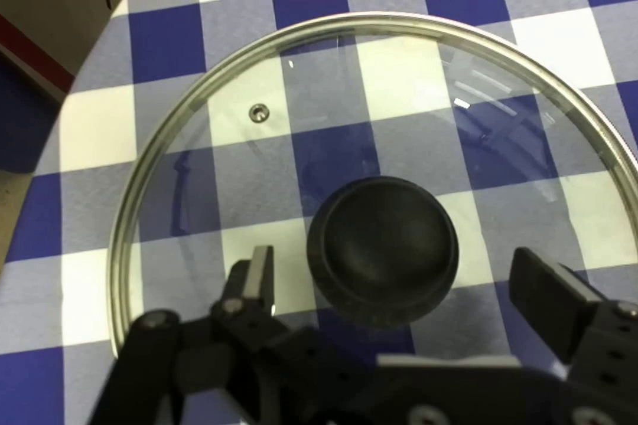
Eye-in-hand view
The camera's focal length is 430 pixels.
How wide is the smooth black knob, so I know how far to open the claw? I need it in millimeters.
around 54mm
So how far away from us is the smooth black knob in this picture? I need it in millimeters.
around 151mm
